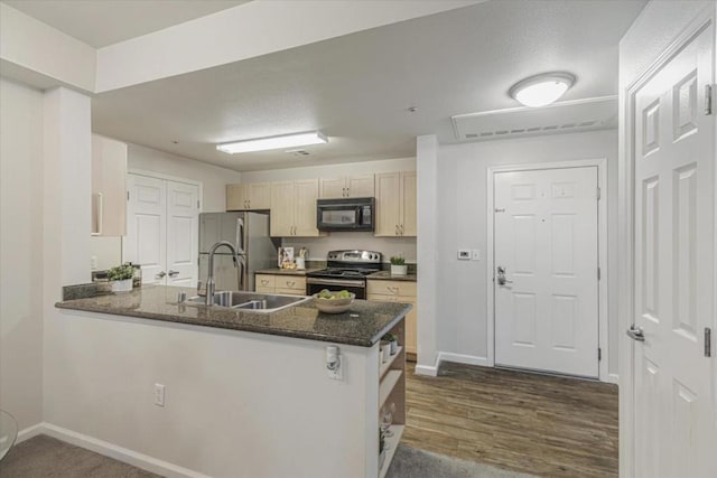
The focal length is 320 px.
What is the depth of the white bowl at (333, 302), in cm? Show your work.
Endpoints: (312, 299), (354, 301)
Real size ≈ 23.4 cm
Size in the image = √((354 - 312)² + (301 - 299)²) = 42 px
Depth = focal length · real size / size in the image = 320 · 23.4 / 42 = 178.3 cm
